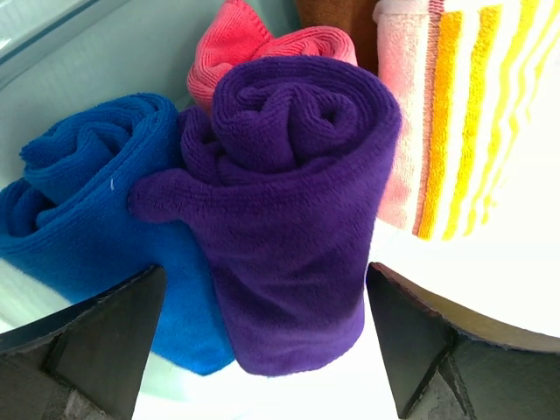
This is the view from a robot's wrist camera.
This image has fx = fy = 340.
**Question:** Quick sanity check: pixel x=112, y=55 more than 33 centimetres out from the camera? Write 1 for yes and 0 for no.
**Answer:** 0

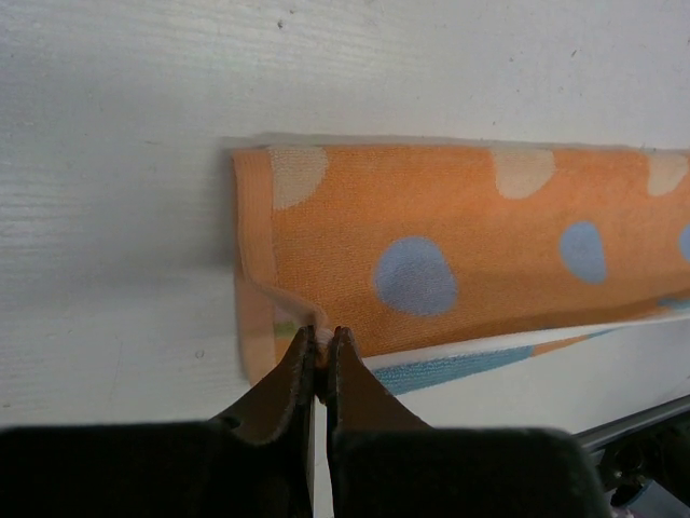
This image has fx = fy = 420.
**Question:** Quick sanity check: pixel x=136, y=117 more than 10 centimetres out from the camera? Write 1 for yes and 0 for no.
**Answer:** 1

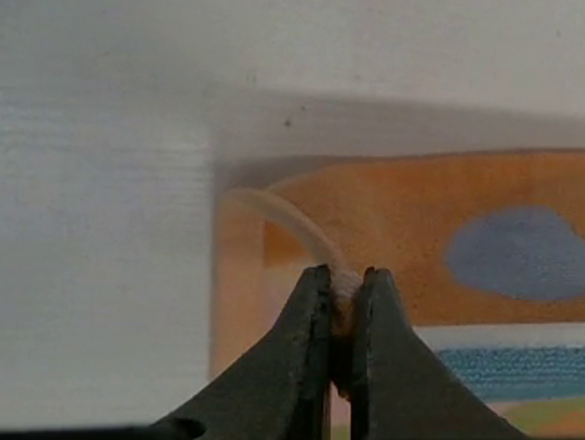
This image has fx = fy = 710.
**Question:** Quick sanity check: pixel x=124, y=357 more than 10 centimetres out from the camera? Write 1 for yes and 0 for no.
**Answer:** 1

